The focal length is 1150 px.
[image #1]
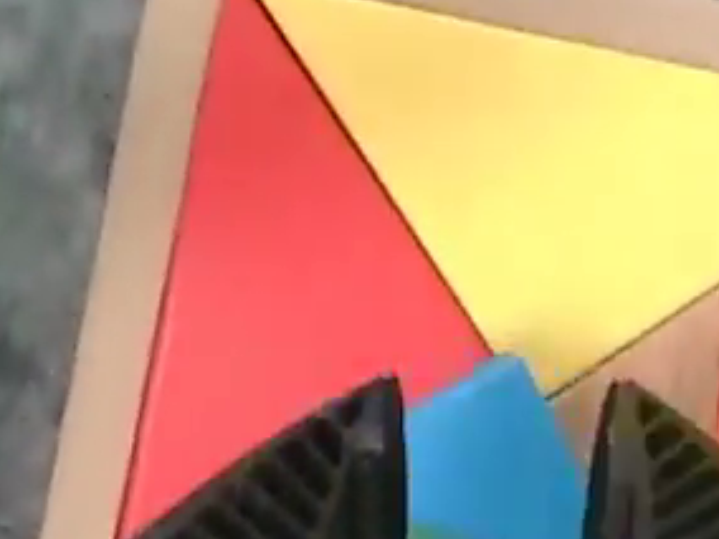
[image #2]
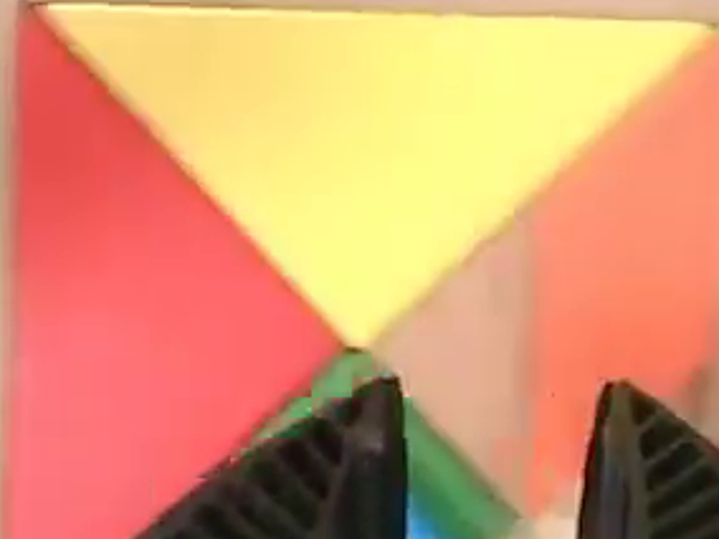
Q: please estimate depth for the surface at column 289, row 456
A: 11.4cm
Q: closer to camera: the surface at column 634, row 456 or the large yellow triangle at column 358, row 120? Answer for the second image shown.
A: The surface at column 634, row 456
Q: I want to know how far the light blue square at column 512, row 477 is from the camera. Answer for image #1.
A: 15.5cm
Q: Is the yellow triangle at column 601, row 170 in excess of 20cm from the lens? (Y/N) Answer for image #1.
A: N
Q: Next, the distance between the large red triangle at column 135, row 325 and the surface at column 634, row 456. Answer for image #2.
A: 8.6cm
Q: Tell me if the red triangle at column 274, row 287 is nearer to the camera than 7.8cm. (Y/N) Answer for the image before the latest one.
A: N
